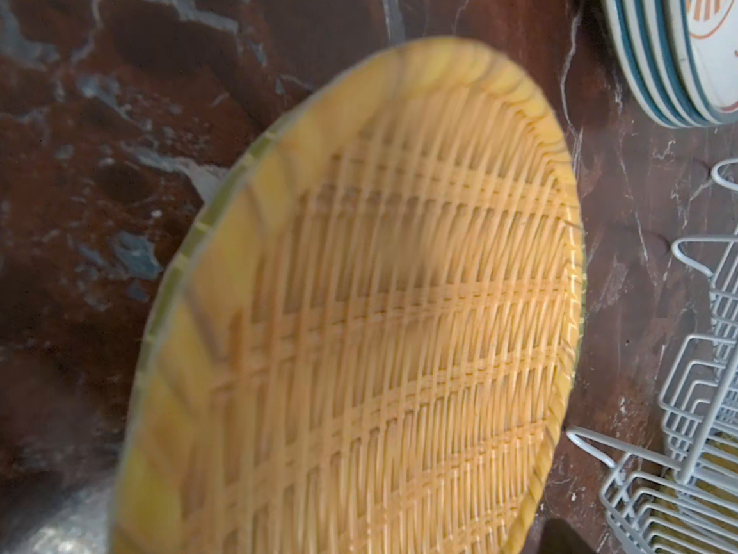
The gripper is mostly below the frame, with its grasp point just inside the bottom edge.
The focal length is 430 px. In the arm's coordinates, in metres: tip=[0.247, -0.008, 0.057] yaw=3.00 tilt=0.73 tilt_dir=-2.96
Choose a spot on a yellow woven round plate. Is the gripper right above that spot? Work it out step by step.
Yellow woven round plate: at (358, 358)
Spot straight below the gripper: (322, 489)
Error right in the image ≈ 0.014 m
Error up in the image ≈ 0.029 m
Image right, in the arm's axes = (cos(yaw), sin(yaw)) = (cos(3.00), sin(3.00)) = (-0.990, 0.141)
Image up, in the arm's axes = (-sin(yaw), cos(yaw)) = (-0.141, -0.990)
Move = error right × image right + error up × image up = 0.014 × (-0.990, 0.141) + 0.029 × (-0.141, -0.990) = (-0.018, -0.027) m
Target = tip + move = (0.247, -0.008) + (-0.018, -0.027) = (0.229, -0.035) m
Distance to move = √((-0.018)² + (-0.027)²) = 0.032 m
Lined up (within 0.02 m)? 0.032 ≥ 0.02, so no
